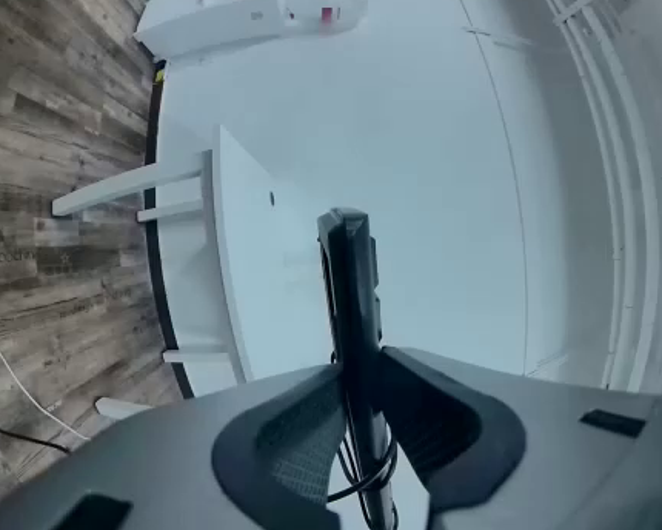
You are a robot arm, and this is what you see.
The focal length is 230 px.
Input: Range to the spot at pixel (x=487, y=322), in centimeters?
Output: 129.9 cm
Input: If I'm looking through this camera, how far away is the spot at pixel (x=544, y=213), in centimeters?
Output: 122.3 cm
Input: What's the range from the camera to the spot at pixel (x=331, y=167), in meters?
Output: 1.161 m
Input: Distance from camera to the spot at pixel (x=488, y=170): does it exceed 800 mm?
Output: Yes
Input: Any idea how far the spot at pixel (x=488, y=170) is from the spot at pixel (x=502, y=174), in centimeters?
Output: 12.0 cm
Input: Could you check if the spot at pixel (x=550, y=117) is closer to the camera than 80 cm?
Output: No
